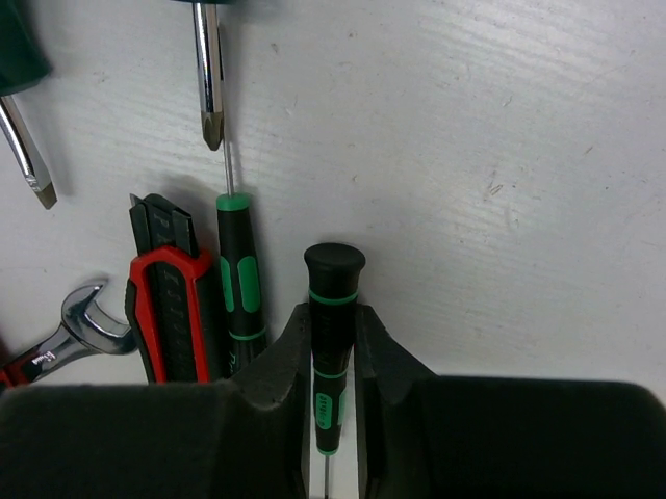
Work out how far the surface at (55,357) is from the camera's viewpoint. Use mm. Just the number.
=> 172
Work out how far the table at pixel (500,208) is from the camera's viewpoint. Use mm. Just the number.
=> 128
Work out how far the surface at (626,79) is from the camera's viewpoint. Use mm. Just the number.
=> 109
